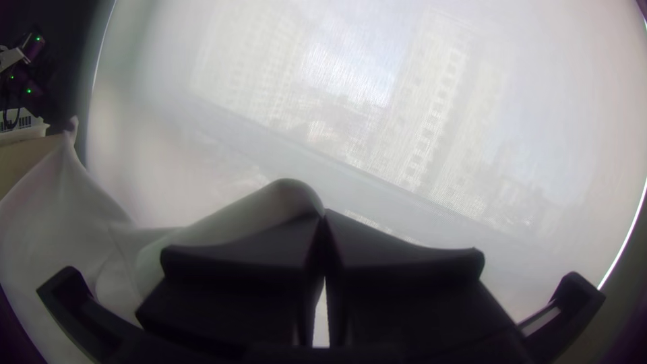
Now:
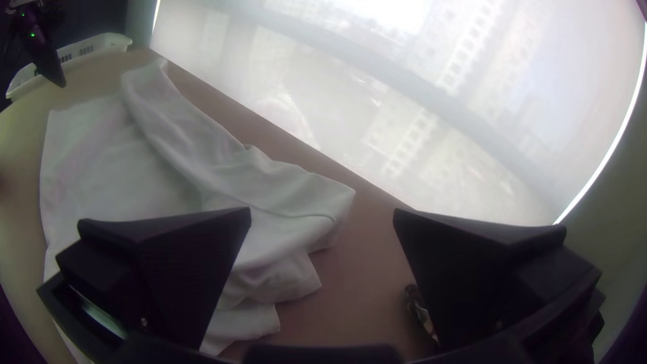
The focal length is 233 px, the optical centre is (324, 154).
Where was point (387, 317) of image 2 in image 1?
out of view
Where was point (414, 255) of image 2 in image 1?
on the gripper
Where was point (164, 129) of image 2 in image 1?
out of view
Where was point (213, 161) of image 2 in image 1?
out of view
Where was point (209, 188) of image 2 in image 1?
out of view
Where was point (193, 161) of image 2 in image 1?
out of view
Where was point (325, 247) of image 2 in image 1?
out of view
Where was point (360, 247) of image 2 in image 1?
out of view
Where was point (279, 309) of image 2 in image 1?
out of view
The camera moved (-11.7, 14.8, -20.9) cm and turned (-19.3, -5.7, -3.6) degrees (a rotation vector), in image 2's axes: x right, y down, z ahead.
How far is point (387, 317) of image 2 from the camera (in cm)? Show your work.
In image 1: out of view, so can't triangulate
Depth by eye ≈ 23.9 cm
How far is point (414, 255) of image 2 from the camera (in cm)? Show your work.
In image 1: it moves with the camera, so can't triangulate
Depth by eye ≈ 8.4 cm
